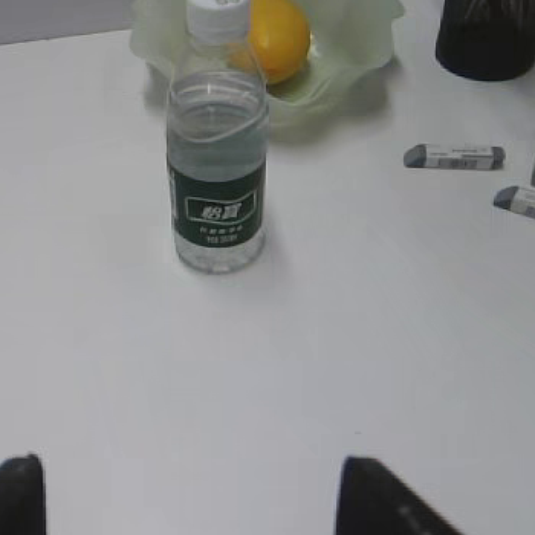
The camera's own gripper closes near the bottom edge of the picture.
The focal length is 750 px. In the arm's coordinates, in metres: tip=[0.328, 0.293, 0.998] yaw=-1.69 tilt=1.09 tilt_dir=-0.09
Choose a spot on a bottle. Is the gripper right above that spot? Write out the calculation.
Bottle: pixel (217, 155)
Where the gripper would land: below the picture
Error right in the picture ~ 0.014 m
Error up in the picture ~ 0.284 m
Picture right, in the arm's axes = (cos(yaw), sin(yaw)) = (cos(-1.69), sin(-1.69)) = (-0.119, -0.993)
Picture up, in the arm's axes = (-sin(yaw), cos(yaw)) = (0.993, -0.119)
Move = error right * picture right + error up * picture up = 0.014 * (-0.119, -0.993) + 0.284 * (0.993, -0.119) = (0.280, -0.048) m
Goal = tip + move = (0.328, 0.293) + (0.280, -0.048) = (0.608, 0.245) m
Length of the move = sqrt(0.280**2 + (-0.048)**2) = 0.284 m
Lined up (within 0.02 m)? 0.284 >= 0.02, so no
